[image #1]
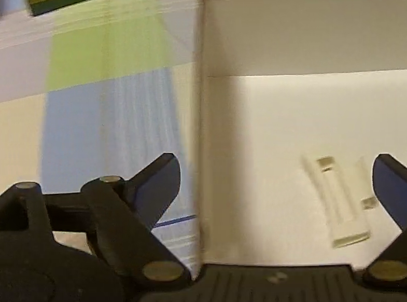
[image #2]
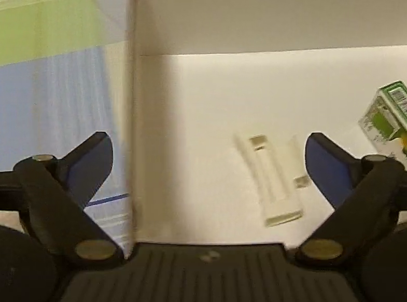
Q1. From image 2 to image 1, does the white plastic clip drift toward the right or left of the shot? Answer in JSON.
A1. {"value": "right"}

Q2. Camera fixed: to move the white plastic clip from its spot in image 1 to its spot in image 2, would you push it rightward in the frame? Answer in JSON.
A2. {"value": "no"}

